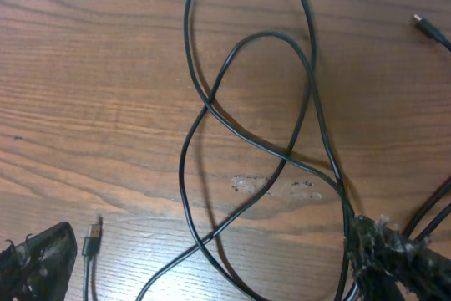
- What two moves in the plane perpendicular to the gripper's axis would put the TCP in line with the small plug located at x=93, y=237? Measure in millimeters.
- You'd move 114 millimeters to the left and 123 millimeters down.
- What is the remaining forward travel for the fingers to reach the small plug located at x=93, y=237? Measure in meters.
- Around 0.139 meters to go.
